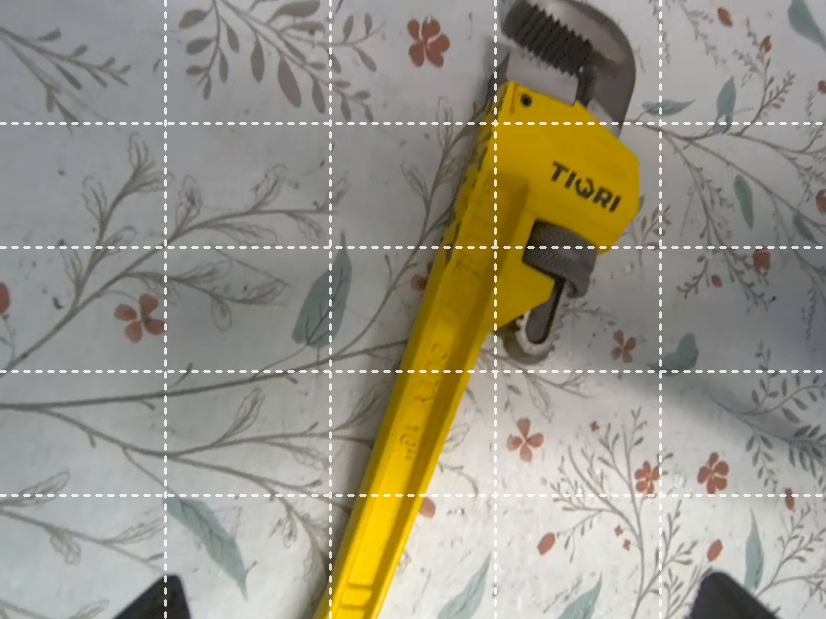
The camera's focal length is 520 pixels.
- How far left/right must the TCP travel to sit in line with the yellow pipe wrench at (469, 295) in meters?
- Right: 0.011 meters
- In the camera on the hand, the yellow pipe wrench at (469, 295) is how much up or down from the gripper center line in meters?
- Up: 0.017 meters
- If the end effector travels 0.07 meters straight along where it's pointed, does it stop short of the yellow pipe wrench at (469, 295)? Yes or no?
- Yes
